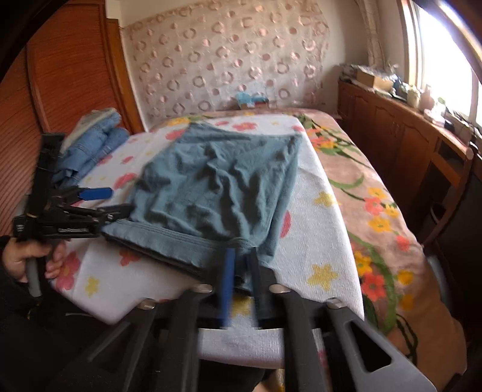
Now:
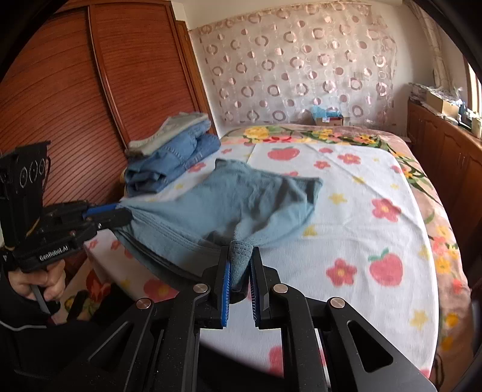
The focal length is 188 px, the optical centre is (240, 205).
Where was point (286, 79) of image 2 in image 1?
[211, 69]
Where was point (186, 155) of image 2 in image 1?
[94, 150]
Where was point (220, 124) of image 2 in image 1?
[147, 120]
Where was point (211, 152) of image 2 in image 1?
[119, 144]
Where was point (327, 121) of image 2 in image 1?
[252, 105]
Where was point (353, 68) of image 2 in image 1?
[280, 53]
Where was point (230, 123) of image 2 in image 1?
[156, 118]
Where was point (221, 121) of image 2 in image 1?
[149, 117]
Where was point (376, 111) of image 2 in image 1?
[303, 92]
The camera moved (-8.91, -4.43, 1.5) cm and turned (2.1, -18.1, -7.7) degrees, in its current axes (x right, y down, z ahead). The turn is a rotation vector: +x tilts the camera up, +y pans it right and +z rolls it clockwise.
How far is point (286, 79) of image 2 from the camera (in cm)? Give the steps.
Same point in image 1: (211, 69)
Lens distortion: too large to triangulate
Depth ≈ 163.4 cm
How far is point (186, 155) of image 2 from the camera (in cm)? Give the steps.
Same point in image 1: (94, 150)
Lens distortion: too large to triangulate
Depth ≈ 43.5 cm
